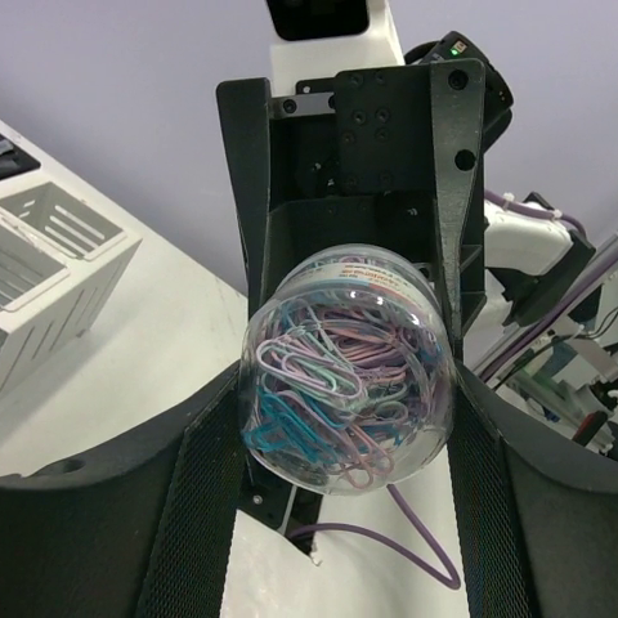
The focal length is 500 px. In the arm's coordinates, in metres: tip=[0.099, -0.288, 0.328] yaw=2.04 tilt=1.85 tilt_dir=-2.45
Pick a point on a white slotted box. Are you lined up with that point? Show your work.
White slotted box: at (39, 258)
Where the gripper would land if lowered straight down: (344, 395)
Gap right in the picture ≈ -0.162 m
Gap up in the picture ≈ 0.242 m
Picture right, in the arm's axes = (cos(yaw), sin(yaw)) = (cos(2.04), sin(2.04)) = (-0.452, 0.892)
Picture up, in the arm's axes = (-sin(yaw), cos(yaw)) = (-0.892, -0.452)
Move = gap right × picture right + gap up × picture up = -0.162 × (-0.452, 0.892) + 0.242 × (-0.892, -0.452) = (-0.143, -0.254) m
New position = tip + move = (0.099, -0.288) + (-0.143, -0.254) = (-0.044, -0.542) m
Distance to move = √((-0.143)² + (-0.254)²) = 0.291 m
Lined up (within 0.02 m)? 0.291 ≥ 0.02, so no
